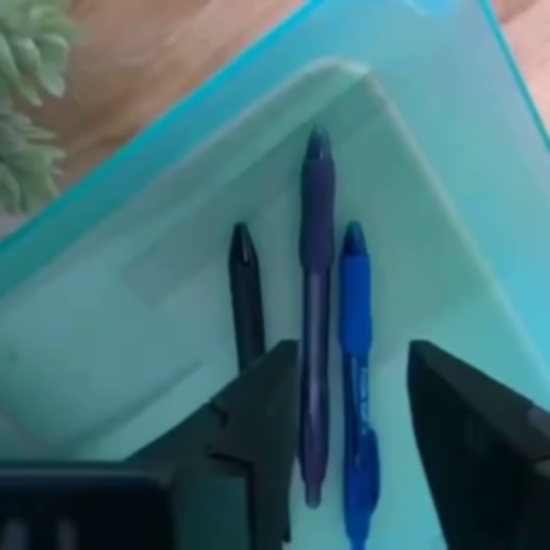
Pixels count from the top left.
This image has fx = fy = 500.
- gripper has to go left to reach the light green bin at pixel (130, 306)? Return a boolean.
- True
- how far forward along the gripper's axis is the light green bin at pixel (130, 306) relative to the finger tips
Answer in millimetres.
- 59 mm
